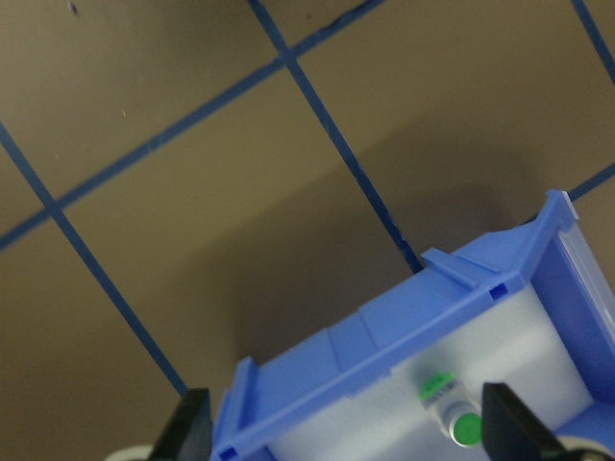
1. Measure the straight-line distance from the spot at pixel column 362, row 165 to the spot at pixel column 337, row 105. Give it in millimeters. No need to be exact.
56
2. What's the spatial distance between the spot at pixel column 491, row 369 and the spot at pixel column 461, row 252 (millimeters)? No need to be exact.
116
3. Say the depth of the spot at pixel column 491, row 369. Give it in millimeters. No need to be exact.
403
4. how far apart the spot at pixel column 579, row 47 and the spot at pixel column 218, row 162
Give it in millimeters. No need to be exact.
333
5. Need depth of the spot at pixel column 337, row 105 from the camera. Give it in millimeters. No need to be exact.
383
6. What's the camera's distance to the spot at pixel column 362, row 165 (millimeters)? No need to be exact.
389
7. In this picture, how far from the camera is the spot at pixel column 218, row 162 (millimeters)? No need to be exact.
382
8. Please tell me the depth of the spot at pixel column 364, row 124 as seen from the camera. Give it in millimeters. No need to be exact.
386
